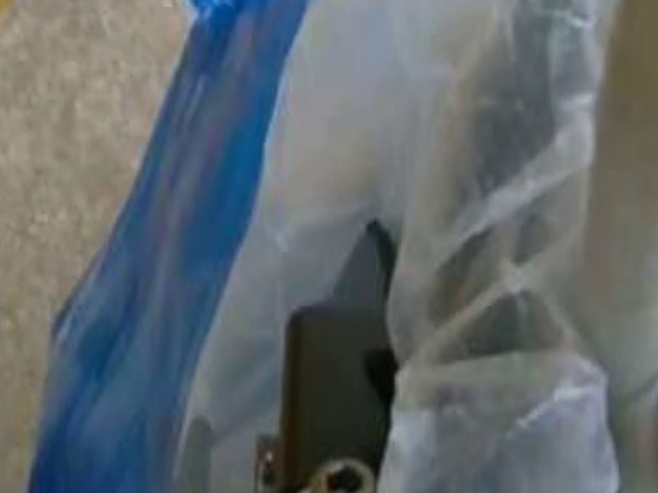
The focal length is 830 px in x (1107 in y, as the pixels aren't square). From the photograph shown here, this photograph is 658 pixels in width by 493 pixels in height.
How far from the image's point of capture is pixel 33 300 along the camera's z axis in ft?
1.472

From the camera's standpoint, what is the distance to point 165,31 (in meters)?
0.540

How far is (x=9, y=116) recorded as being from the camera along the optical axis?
47.7 cm

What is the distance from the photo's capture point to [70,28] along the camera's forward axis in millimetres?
512

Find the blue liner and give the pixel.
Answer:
(189, 240)

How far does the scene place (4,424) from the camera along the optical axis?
418mm

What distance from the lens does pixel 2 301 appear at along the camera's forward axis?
44.1 centimetres

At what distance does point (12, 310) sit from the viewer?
17.40 inches
